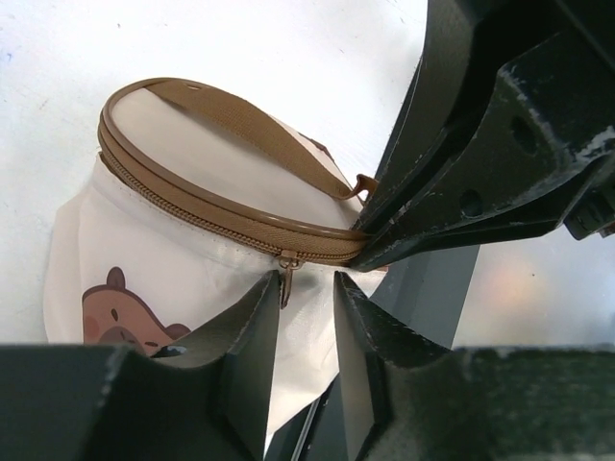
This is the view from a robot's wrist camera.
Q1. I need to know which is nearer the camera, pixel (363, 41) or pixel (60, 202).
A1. pixel (60, 202)

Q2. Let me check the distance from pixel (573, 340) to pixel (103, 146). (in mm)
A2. around 617 mm

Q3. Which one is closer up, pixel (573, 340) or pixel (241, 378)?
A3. pixel (241, 378)

